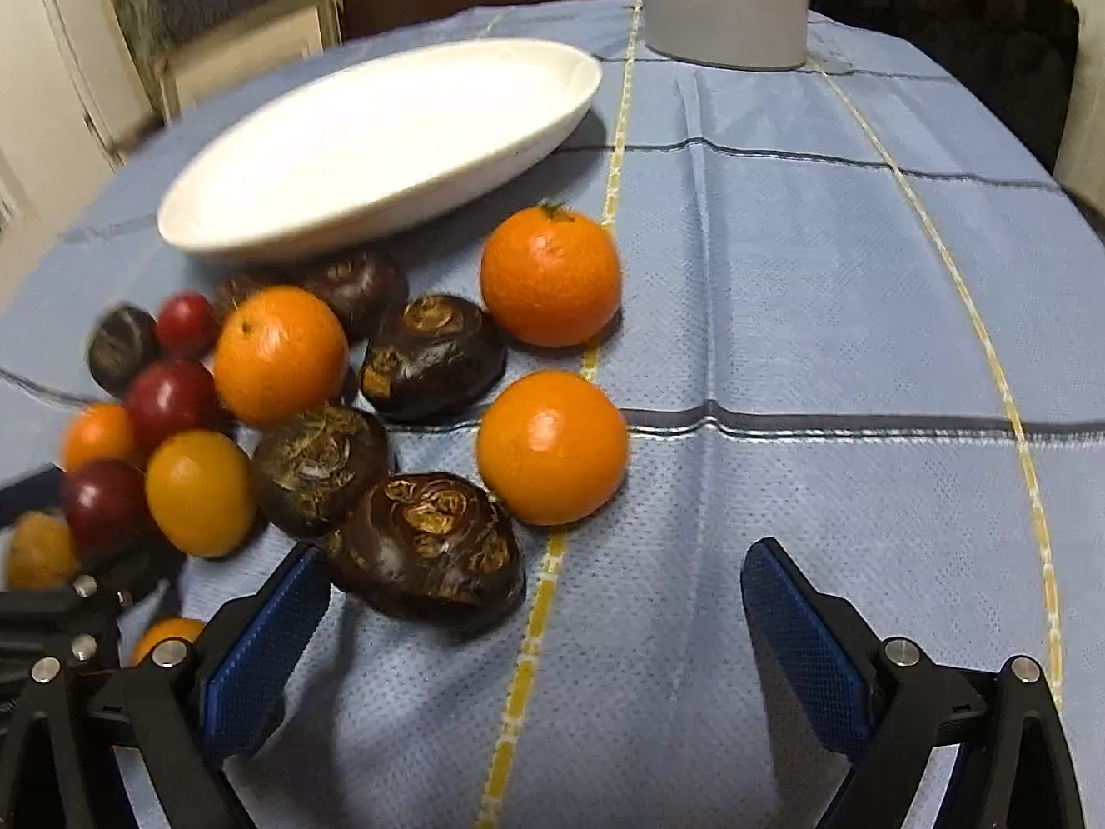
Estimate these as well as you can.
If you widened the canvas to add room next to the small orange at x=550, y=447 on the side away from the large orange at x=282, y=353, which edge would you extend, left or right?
right
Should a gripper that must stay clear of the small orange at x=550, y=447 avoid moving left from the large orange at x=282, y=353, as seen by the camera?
no
